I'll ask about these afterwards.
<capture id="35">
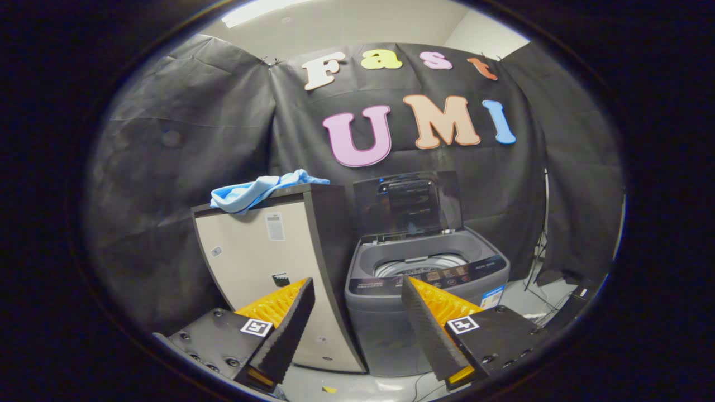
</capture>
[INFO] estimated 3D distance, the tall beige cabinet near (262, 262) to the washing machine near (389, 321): 288 millimeters
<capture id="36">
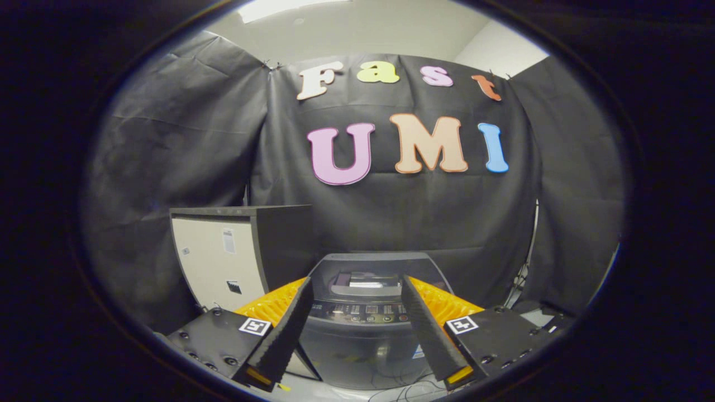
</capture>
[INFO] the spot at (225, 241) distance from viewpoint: 315 millimeters
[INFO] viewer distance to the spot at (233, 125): 574 millimeters
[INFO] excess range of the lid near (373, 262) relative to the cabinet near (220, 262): 256 millimeters
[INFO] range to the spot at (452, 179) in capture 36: 708 millimeters
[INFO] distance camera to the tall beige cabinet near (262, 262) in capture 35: 306 millimeters
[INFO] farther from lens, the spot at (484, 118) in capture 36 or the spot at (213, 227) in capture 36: the spot at (484, 118) in capture 36
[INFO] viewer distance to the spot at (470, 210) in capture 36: 716 millimeters
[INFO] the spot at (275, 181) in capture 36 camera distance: 761 millimeters
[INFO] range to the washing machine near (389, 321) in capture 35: 305 millimeters
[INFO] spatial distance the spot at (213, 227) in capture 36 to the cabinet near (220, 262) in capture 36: 99 millimeters
